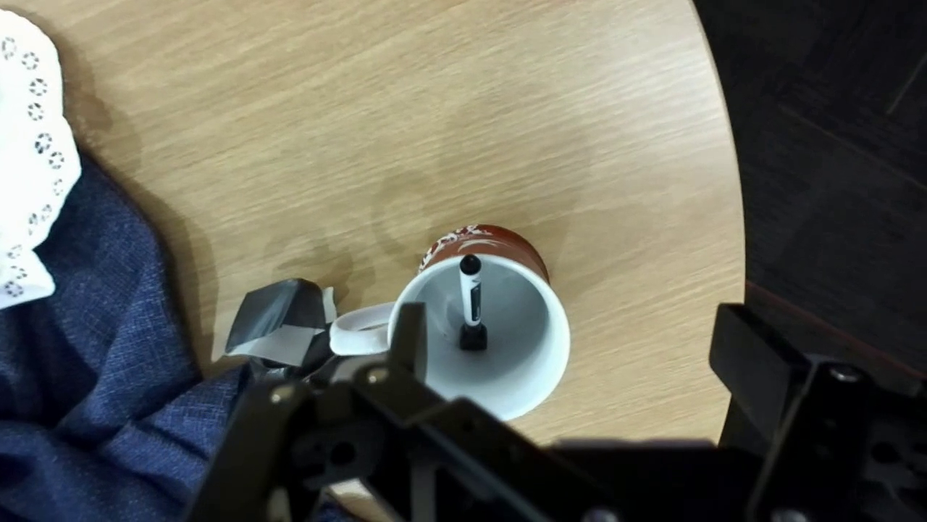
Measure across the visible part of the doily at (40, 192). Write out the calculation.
True size ≈ 16.3 cm
Opposite edges: (40, 30), (40, 297)
Apparent size = 297 − 30 = 267 px
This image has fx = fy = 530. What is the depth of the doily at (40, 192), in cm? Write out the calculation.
Depth = focal length × true size / apparent size = 530 × 16.3 / 267 = 32.4 cm
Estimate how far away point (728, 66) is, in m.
0.99
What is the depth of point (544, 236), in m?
0.34
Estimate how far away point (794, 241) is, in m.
1.06
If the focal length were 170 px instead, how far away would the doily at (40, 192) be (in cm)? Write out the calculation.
Depth = focal length × true size / apparent size = 170 × 16.3 / 267 = 10.4 cm
